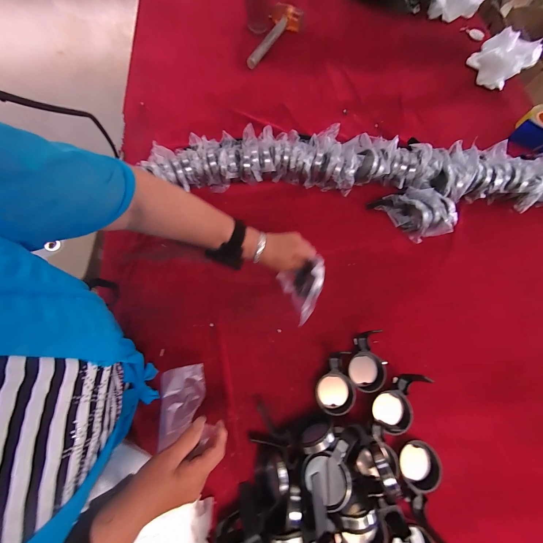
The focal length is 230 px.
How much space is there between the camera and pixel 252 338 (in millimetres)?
486

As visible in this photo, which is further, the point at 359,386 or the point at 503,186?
the point at 503,186

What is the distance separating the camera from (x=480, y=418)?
445mm

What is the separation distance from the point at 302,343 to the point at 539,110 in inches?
35.80

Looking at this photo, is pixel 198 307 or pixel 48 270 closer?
pixel 48 270

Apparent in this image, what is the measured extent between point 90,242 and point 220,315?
621mm

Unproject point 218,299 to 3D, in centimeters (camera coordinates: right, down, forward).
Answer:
(-11.4, 6.1, 50.6)

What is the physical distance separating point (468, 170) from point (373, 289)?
360 millimetres

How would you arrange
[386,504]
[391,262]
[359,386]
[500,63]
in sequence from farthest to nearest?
1. [500,63]
2. [391,262]
3. [359,386]
4. [386,504]

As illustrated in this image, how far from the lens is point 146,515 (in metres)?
0.271

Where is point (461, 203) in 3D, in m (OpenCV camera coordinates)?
(0.478, -0.171, 0.590)

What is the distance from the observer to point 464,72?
0.774m

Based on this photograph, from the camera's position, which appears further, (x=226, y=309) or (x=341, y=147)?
(x=341, y=147)

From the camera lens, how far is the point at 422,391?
46.1 centimetres

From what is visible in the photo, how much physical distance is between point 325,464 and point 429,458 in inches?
8.07

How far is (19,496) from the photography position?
0.602ft

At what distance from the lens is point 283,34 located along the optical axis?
0.824 metres

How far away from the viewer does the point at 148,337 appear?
470 mm

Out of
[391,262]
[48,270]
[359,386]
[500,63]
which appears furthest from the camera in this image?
[500,63]

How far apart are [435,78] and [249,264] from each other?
34.88 inches

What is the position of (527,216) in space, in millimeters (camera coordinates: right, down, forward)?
(628, -136, 576)

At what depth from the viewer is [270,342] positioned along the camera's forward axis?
1.592 feet

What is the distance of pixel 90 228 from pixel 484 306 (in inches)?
28.72
